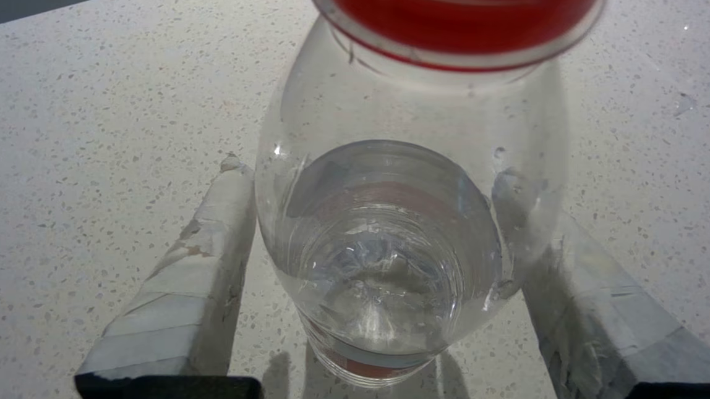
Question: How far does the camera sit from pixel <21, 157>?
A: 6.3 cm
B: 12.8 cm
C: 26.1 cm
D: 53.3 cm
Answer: C

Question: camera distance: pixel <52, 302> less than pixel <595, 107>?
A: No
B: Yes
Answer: B

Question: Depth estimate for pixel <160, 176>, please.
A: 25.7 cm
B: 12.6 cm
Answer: A

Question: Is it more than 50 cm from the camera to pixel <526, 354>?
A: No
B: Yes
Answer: A

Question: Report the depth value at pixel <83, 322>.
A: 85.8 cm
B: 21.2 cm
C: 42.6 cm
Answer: B

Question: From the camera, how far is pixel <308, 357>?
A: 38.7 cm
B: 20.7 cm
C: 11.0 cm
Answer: B

